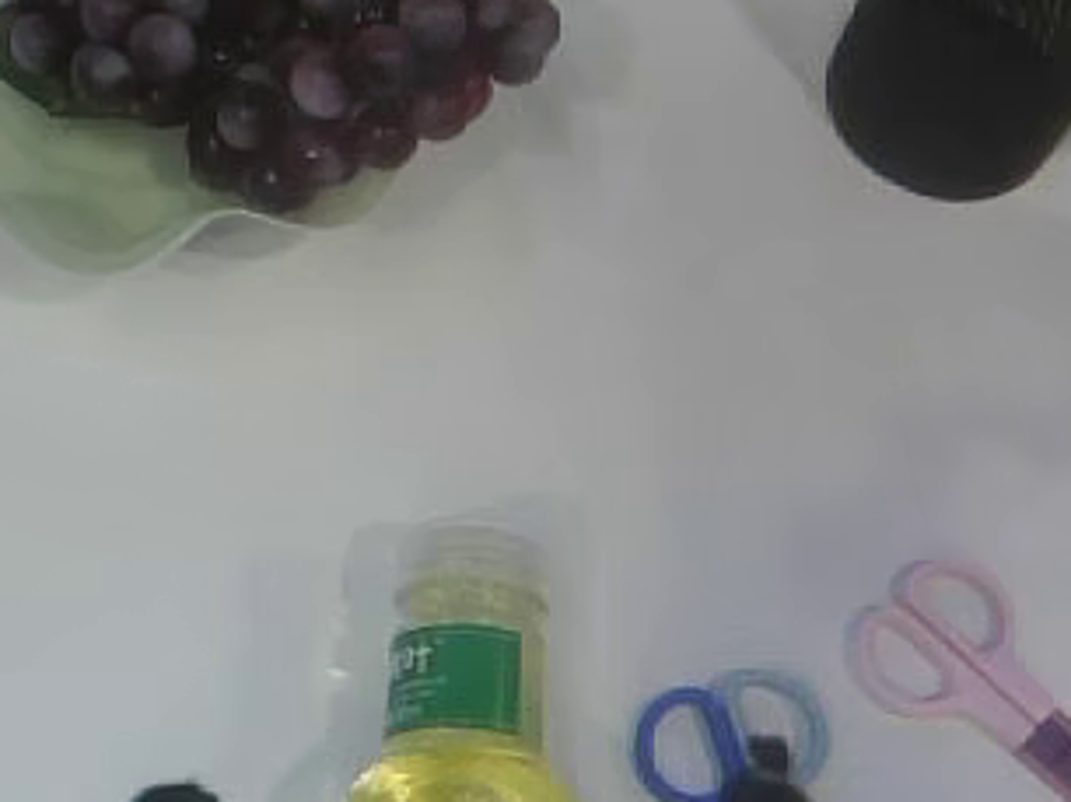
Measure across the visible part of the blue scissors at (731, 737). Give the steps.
True size ≈ 5.6 cm
Endpoints: (637, 774), (816, 704)
Size in pixels = √((816 − 637)² + (774 − 704)²) = 192 px
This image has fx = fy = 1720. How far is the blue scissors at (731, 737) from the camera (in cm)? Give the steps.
Distance from the camera = focal length × true size ÷ size in pixels = 1720 × 5.6 ÷ 192 = 50.2 cm
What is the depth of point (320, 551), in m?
0.49
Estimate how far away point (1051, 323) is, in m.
0.55
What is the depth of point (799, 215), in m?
0.56
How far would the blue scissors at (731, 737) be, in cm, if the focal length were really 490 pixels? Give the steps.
Distance from the camera = focal length × true size ÷ size in pixels = 490 × 5.6 ÷ 192 = 14.3 cm
